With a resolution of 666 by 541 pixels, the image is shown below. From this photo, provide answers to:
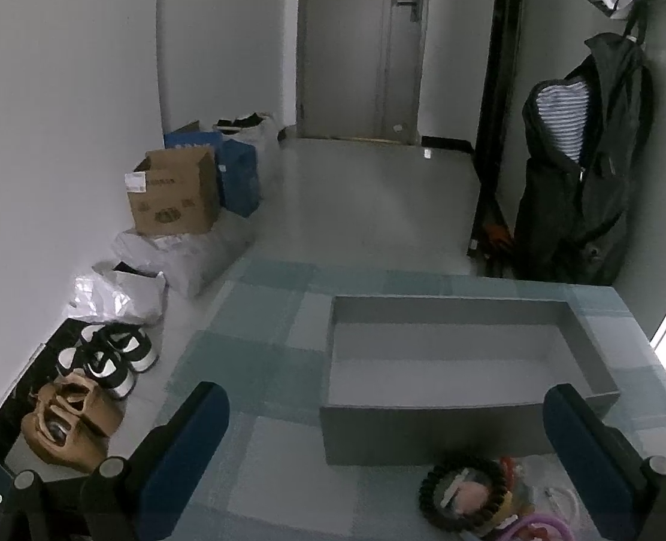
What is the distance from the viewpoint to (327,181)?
1782 mm

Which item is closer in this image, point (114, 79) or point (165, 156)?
point (114, 79)

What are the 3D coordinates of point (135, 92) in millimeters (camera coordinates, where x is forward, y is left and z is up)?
(989, 668, 581)

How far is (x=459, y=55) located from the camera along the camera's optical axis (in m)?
1.974

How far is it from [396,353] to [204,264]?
2.898 feet

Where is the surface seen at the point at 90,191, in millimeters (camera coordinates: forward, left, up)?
(901, 721, 233)

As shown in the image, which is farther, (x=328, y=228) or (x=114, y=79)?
(x=328, y=228)

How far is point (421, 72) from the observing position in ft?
6.918

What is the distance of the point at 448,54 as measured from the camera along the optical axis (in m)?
1.991

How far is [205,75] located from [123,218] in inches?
30.50

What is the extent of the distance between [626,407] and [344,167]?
6.198ft

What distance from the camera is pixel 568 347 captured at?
231mm

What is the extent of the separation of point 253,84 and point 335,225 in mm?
1117

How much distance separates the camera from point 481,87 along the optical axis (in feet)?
6.733

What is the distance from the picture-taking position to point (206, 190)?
3.496 feet

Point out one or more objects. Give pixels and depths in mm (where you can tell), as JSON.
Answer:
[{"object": "open grey box", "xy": [463, 356], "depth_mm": 273}, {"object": "dark jacket", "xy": [589, 164], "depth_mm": 427}, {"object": "closed door", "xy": [367, 9], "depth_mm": 1953}, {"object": "dark beaded bracelet", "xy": [466, 494]}, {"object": "checked tablecloth", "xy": [277, 476], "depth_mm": 201}]

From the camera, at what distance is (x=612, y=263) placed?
0.469 metres

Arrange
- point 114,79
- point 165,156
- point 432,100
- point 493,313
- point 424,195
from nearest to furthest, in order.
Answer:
point 493,313 → point 114,79 → point 165,156 → point 424,195 → point 432,100
